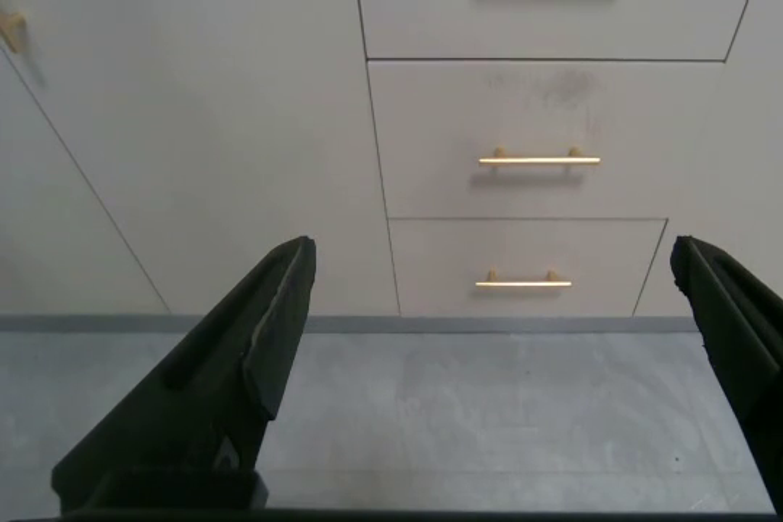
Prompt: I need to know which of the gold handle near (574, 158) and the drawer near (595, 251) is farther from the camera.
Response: The drawer.

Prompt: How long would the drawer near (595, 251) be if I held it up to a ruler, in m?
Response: 0.414 metres.

